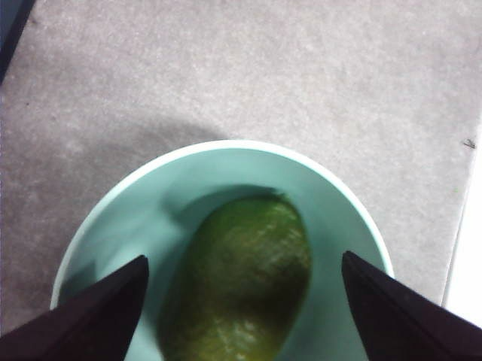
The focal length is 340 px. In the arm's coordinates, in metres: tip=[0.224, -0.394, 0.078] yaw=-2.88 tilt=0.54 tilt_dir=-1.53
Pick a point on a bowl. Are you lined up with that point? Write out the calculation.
Bowl: pixel (150, 202)
Spot straight below the gripper: (248, 262)
Gap right in the picture ≈ -0.038 m
Gap up in the picture ≈ 0.023 m
Picture right, in the arm's axes = (cos(yaw), sin(yaw)) = (cos(-2.88), sin(-2.88)) = (-0.966, -0.259)
Picture up, in the arm's axes = (-sin(yaw), cos(yaw)) = (0.259, -0.966)
Move = gap right × picture right + gap up × picture up = -0.038 × (-0.966, -0.259) + 0.023 × (0.259, -0.966) = (0.043, -0.012) m
Goal = tip + move = (0.224, -0.394) + (0.043, -0.012) = (0.267, -0.406) m
Distance to move = √(0.043² + (-0.012)²) = 0.045 m
Lined up (within 0.02 m)? 0.045 ≥ 0.02, so no
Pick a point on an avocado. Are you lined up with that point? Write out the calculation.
Avocado: pixel (241, 279)
Spot straight below the gripper: (248, 262)
Gap right in the picture ≈ -0.003 m
Gap up in the picture ≈ -0.007 m
Picture right, in the arm's axes = (cos(yaw), sin(yaw)) = (cos(-2.88), sin(-2.88)) = (-0.966, -0.259)
Picture up, in the arm's axes = (-sin(yaw), cos(yaw)) = (0.259, -0.966)
Move = gap right × picture right + gap up × picture up = -0.003 × (-0.966, -0.259) + (-0.007) × (0.259, -0.966) = (0.001, 0.008) m
Goal = tip + move = (0.224, -0.394) + (0.001, 0.008) = (0.225, -0.386) m
Distance to move = √(0.001² + 0.008²) = 0.008 m
Lined up (within 0.02 m)? 0.008 < 0.02, so yes
